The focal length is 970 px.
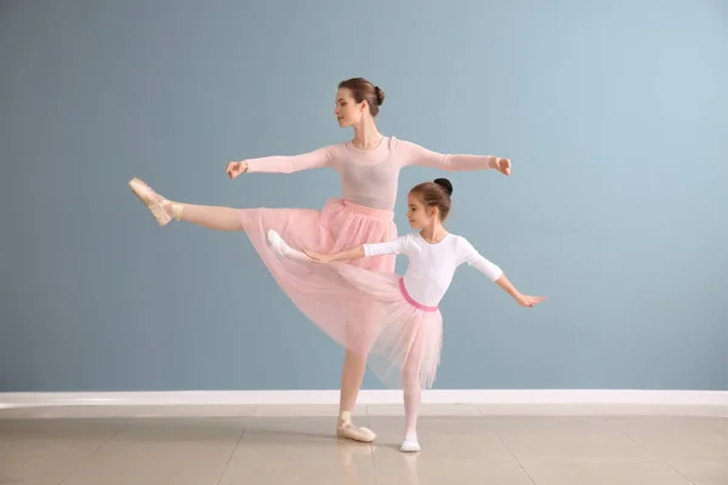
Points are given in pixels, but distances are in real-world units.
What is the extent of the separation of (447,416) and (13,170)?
2.24 metres

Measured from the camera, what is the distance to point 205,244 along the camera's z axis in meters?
4.41

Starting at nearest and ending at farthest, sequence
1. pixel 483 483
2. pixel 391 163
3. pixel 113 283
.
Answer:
pixel 483 483 < pixel 391 163 < pixel 113 283

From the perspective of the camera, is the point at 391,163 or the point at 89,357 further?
the point at 89,357

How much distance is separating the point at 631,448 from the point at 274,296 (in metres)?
1.72

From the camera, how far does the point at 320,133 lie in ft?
14.6

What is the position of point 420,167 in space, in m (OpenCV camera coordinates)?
(0.26, -0.34, 4.45)

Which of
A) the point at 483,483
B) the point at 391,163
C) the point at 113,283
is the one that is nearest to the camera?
the point at 483,483

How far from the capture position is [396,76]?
448 cm

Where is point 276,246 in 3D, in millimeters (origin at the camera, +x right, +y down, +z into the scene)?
(-316, 15, 3504)

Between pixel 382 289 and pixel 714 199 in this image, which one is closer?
pixel 382 289

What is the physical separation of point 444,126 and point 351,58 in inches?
20.9

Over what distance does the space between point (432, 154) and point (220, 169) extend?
1151 mm

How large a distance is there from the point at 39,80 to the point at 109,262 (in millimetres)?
888

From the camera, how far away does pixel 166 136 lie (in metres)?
4.42

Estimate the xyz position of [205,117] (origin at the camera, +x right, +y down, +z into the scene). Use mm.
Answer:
(-721, -572, 4434)

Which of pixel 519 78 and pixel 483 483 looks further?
pixel 519 78

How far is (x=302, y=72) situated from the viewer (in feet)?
14.6

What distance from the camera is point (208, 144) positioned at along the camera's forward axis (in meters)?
4.43

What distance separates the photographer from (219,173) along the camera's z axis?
14.5 feet

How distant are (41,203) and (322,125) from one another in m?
1.32

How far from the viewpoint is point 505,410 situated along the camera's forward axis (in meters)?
4.30

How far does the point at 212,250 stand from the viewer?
441 cm
